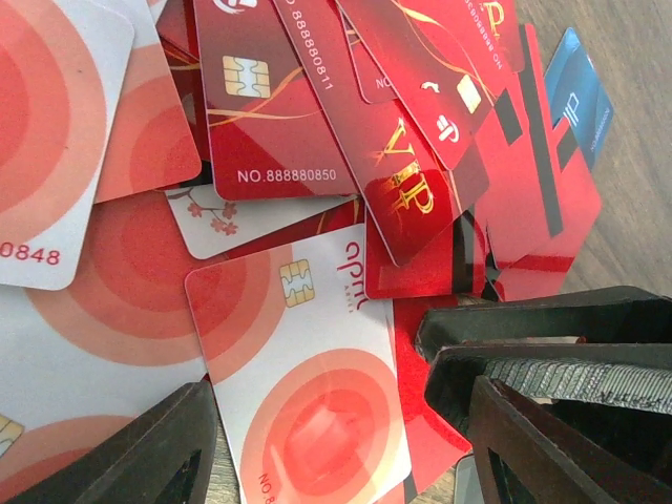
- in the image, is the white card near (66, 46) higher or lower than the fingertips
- Higher
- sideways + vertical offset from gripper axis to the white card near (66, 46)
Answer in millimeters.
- Left: 51 millimeters and up: 75 millimeters
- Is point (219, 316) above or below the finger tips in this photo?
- Above
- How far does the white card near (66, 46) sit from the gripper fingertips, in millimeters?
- Roughly 92 millimeters
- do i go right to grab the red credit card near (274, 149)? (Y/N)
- N
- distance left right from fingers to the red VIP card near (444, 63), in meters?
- Right: 0.032 meters
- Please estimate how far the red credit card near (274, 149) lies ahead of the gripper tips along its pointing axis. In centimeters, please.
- Roughly 2.7 centimeters
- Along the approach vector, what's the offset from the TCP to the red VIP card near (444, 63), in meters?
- Roughly 0.071 meters
